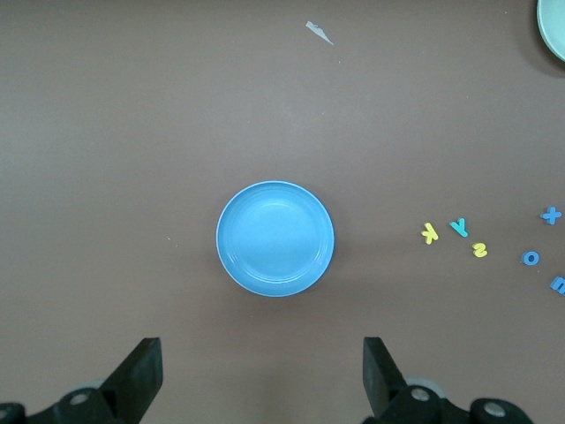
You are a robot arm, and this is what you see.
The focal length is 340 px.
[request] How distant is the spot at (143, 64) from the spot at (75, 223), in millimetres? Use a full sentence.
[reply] Measured point to point, the spot at (75, 223) and the spot at (143, 64) are 304 millimetres apart.
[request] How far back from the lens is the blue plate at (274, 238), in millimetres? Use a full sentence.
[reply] The camera sees the blue plate at (274, 238) at a depth of 592 millimetres.
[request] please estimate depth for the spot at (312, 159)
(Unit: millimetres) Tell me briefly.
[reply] The depth of the spot at (312, 159) is 578 millimetres.
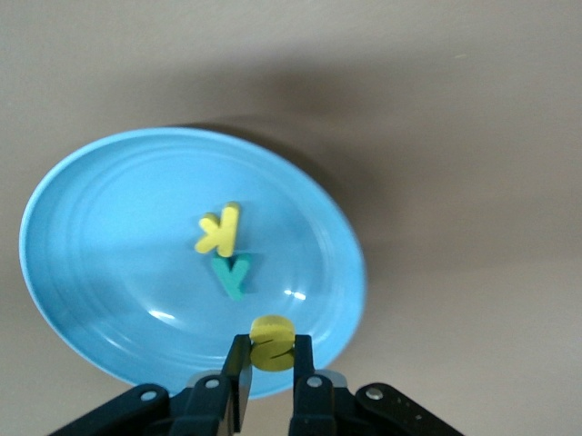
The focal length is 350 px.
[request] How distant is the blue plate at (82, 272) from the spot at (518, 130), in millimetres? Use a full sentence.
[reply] Measured point to point, the spot at (518, 130) and the blue plate at (82, 272) are 266 millimetres apart.
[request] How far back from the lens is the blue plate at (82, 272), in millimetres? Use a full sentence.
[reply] The camera sees the blue plate at (82, 272) at a depth of 217 millimetres.
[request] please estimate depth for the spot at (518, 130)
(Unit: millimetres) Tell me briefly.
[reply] The depth of the spot at (518, 130) is 186 millimetres.
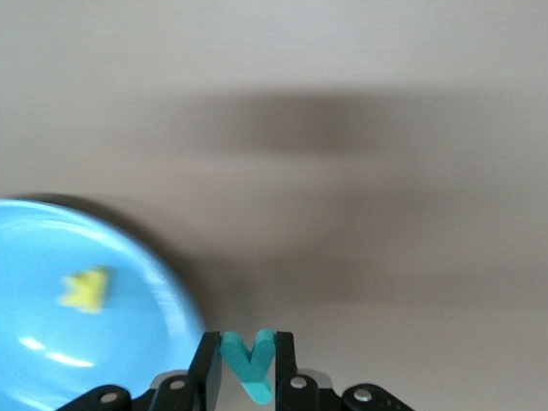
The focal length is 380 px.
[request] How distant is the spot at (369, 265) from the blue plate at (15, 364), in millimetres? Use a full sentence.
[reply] Measured point to point, the blue plate at (15, 364) and the spot at (369, 265) are 262 millimetres apart.
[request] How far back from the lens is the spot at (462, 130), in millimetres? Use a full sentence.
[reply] The camera sees the spot at (462, 130) at a depth of 190 millimetres.
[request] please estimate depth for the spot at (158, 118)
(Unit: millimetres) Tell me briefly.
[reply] The depth of the spot at (158, 118) is 203 millimetres.
